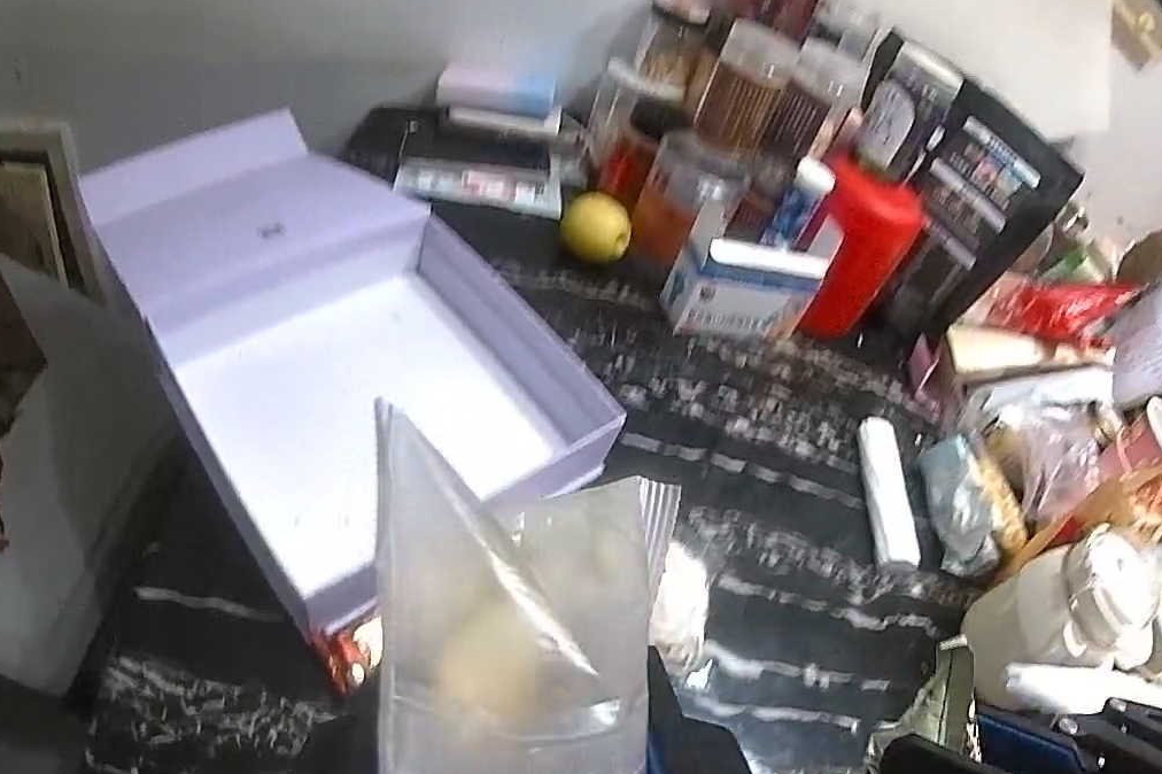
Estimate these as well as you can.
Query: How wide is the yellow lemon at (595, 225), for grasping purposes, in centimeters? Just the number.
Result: 6.1
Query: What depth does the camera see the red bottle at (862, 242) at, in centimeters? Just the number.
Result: 50.4
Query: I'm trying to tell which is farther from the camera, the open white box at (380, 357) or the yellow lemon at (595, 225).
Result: yellow lemon
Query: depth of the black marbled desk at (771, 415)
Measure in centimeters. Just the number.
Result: 52.8
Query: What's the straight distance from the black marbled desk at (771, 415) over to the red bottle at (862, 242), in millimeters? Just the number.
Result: 167
